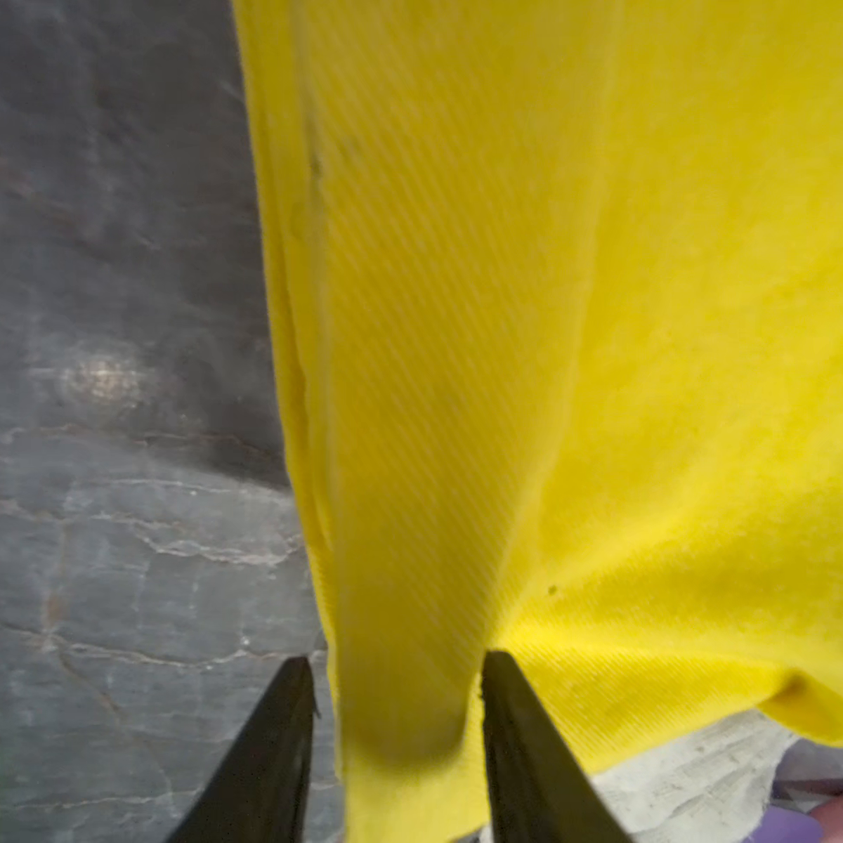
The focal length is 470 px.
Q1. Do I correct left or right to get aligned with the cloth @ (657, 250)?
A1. Right, no doubt.

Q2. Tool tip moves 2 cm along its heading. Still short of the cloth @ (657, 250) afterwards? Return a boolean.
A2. True

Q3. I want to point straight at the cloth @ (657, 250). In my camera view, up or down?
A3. In the picture, up.

